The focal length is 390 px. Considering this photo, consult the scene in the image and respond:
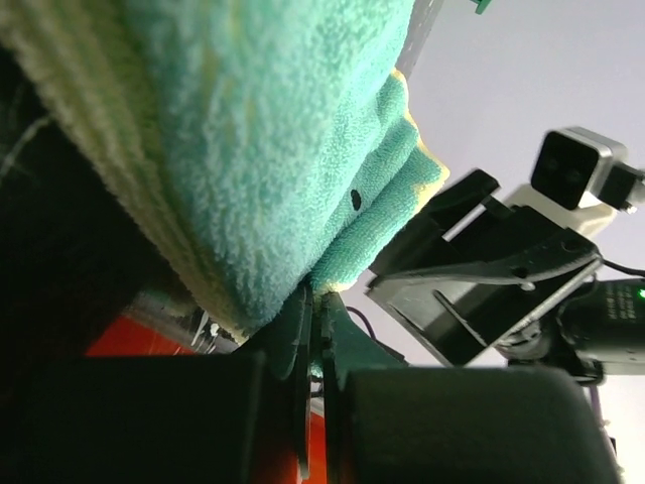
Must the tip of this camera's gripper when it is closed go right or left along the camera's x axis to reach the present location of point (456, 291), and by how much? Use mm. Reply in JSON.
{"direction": "right", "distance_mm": 72}

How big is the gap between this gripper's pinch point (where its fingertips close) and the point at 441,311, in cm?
9.3

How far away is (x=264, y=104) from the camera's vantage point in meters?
0.074

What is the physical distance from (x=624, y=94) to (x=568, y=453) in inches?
34.12

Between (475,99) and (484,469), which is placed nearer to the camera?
(484,469)

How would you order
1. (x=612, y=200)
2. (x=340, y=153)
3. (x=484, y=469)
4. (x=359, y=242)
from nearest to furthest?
1. (x=484, y=469)
2. (x=340, y=153)
3. (x=359, y=242)
4. (x=612, y=200)

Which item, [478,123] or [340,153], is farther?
[478,123]

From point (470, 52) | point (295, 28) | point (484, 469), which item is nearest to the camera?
point (484, 469)

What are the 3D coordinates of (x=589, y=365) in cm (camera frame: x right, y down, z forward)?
(19.6, 8.9, 28.8)

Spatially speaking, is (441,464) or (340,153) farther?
(340,153)

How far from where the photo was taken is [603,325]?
25.9cm

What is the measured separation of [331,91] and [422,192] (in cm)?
7.8

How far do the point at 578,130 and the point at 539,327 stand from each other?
138 mm

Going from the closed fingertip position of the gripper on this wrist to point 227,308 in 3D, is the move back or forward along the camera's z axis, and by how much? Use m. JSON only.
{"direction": "back", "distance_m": 0.049}

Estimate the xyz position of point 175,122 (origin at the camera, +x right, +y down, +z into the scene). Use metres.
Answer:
(-0.024, -0.020, 0.063)

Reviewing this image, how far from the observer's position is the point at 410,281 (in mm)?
193

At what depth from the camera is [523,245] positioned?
9.20 inches

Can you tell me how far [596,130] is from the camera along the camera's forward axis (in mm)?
694

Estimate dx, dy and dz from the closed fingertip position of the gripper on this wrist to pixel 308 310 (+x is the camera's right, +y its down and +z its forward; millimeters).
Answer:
(-3, 0, -34)

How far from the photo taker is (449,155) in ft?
2.400

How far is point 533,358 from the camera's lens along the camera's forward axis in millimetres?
305

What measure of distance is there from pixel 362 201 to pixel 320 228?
0.033m

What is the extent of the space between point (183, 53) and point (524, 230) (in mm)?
234

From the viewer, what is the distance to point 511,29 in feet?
2.231

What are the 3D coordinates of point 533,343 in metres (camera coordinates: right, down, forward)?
(0.156, 0.073, 0.291)

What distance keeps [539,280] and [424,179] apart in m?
0.106

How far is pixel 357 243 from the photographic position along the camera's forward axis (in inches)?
5.60
